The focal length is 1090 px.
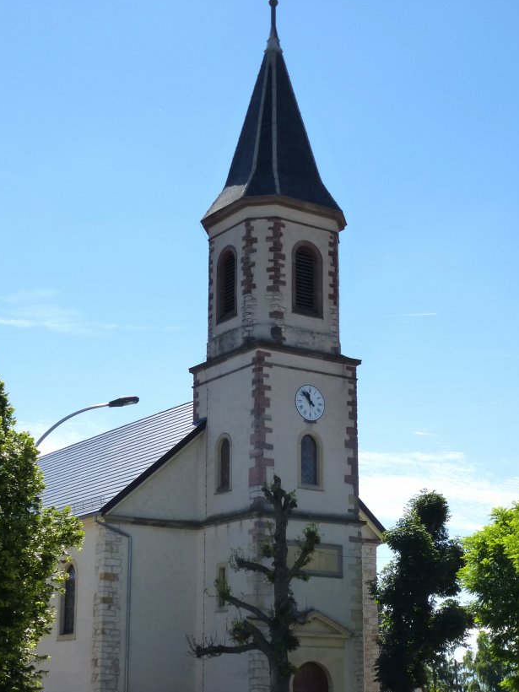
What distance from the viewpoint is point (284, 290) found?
3518 centimetres

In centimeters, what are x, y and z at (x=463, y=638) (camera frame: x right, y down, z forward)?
(606, 867, 3200)

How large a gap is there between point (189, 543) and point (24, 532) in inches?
691

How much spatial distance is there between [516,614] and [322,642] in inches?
390

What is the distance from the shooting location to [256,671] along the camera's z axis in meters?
30.9

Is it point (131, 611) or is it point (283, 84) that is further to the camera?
point (283, 84)

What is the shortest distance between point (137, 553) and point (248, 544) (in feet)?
12.8

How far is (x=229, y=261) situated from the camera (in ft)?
121

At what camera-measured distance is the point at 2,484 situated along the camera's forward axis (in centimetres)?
1795

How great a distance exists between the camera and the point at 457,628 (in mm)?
31604

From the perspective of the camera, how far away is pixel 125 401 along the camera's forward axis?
23231 millimetres

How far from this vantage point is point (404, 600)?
32.2m

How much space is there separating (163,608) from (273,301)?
10294 mm

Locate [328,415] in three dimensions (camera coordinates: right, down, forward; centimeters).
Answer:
(225, 226, 3520)

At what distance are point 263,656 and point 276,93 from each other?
19543 millimetres

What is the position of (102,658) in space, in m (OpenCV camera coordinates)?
(-4.70, 9.37, 32.34)

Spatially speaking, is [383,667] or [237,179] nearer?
[383,667]

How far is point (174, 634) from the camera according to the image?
33.8 meters

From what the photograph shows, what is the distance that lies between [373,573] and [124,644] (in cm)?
1062

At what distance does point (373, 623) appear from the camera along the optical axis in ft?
124

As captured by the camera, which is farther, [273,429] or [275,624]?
[273,429]
